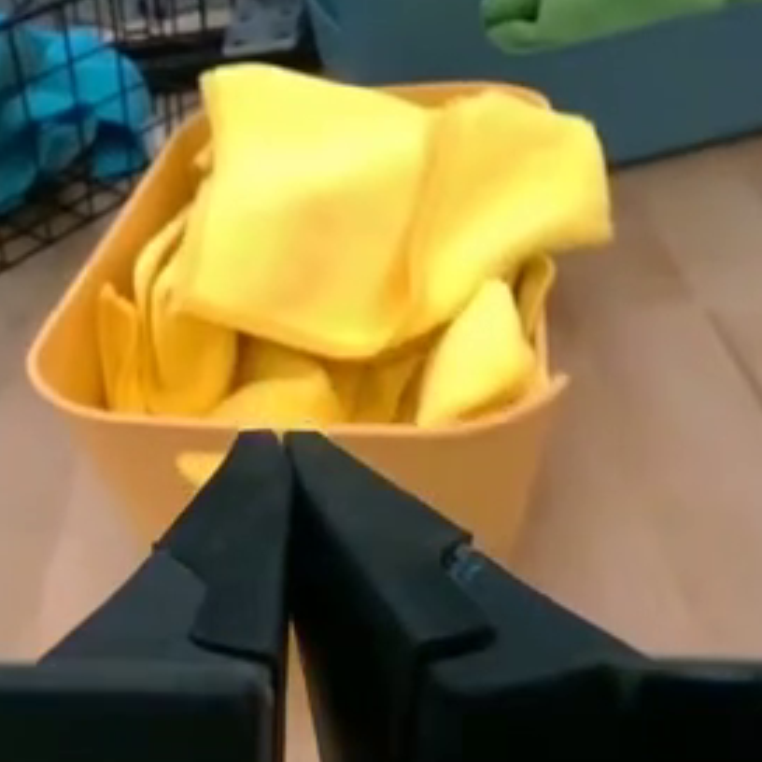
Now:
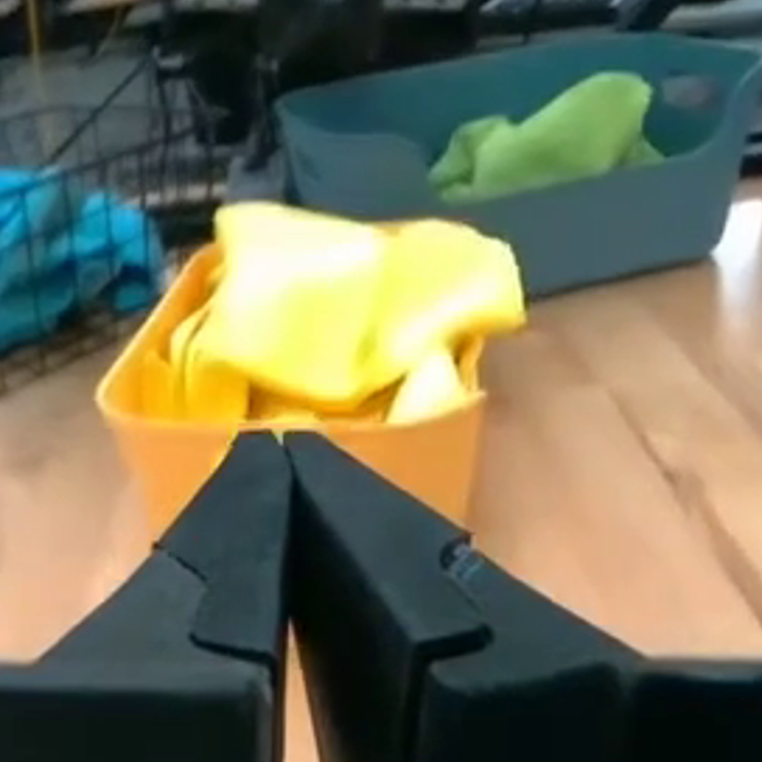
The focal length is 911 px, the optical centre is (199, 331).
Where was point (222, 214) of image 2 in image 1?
[211, 78]
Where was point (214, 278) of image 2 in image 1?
[199, 168]
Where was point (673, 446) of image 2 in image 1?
out of view
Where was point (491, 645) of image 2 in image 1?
on the gripper
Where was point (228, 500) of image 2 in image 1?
on the gripper
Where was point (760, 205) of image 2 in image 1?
out of view
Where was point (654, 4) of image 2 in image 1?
out of view
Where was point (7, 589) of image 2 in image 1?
out of view
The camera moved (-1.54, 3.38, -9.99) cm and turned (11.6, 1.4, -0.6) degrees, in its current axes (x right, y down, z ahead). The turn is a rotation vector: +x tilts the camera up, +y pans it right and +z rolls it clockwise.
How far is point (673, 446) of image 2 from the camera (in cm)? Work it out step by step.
In image 1: out of view, so can't triangulate
Depth by eye ≈ 39.8 cm
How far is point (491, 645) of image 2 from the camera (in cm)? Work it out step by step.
In image 1: it moves with the camera, so can't triangulate
Depth by eye ≈ 6.0 cm
